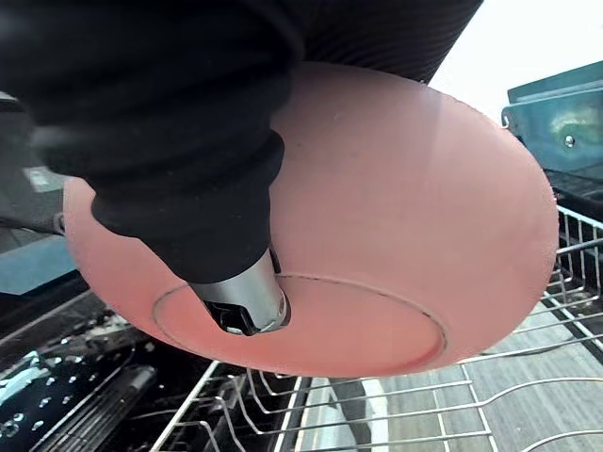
Any idea how far point [489, 314] is from point [547, 252] in inches?
Answer: 1.3 in
Any idea how far point [401, 281] is from point [421, 122] in inches?
Answer: 2.0 in
Any idea how far point [96, 19] is from point [503, 157] in inches?
Answer: 4.0 in
Depth reading at point [503, 157] in inches?
Answer: 3.4 in
